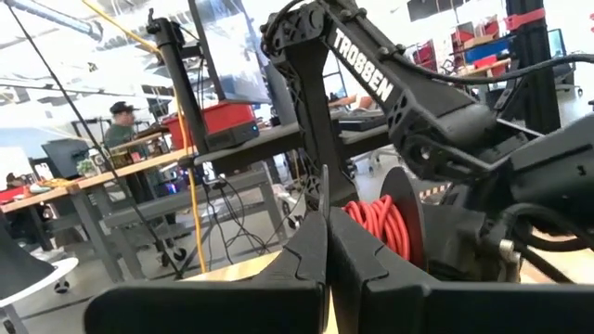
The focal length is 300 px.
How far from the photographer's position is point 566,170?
17.8 centimetres

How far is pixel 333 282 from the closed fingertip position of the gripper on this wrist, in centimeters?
2.6

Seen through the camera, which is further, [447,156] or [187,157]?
[187,157]

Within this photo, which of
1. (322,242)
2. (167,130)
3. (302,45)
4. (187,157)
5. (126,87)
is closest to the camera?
(322,242)

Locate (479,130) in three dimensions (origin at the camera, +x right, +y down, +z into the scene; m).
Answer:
(0.146, -0.032, 0.242)

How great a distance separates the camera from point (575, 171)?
6.82 inches

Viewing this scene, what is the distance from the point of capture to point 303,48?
0.388 meters

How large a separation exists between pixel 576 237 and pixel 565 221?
0.055 ft

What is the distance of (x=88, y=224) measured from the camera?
7.116 feet

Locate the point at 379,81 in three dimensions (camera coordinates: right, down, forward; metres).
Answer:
(0.075, -0.083, 0.281)

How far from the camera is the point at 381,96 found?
0.928 ft

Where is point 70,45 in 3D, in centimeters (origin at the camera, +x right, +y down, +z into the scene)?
(-305.4, -165.3, 395.0)

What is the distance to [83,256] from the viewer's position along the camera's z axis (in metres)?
2.677

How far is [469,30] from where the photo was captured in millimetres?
4110

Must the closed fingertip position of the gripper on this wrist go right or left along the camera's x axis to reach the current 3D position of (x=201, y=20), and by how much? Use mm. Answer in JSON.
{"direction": "left", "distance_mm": 239}

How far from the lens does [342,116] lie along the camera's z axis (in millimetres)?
1047

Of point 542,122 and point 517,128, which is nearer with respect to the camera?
point 517,128

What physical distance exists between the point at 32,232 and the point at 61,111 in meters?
2.294

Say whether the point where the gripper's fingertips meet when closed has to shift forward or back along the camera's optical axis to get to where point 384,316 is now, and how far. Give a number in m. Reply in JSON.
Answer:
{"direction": "back", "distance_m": 0.056}

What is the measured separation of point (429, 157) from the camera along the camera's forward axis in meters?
0.241

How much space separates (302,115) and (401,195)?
25.0cm

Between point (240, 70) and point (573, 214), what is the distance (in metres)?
0.930

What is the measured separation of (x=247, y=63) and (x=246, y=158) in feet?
1.384

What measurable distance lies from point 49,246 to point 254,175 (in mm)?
2400

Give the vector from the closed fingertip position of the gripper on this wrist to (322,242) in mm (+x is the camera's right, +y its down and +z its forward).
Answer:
(-4, -1, -33)

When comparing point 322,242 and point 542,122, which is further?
point 542,122

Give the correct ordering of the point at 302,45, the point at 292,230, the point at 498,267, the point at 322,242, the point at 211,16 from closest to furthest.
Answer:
1. the point at 322,242
2. the point at 498,267
3. the point at 302,45
4. the point at 211,16
5. the point at 292,230
